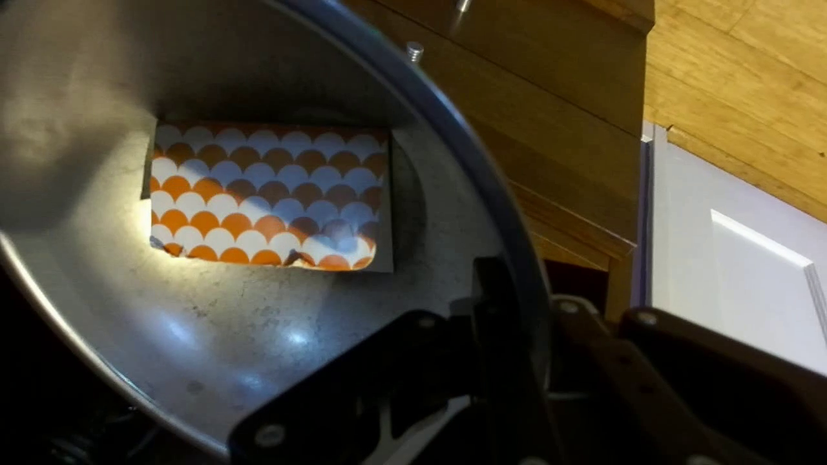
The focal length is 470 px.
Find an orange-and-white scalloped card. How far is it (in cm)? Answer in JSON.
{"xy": [265, 189], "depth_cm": 16.7}
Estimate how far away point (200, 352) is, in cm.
20.5
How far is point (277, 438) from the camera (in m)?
0.08
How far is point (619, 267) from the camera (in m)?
0.29
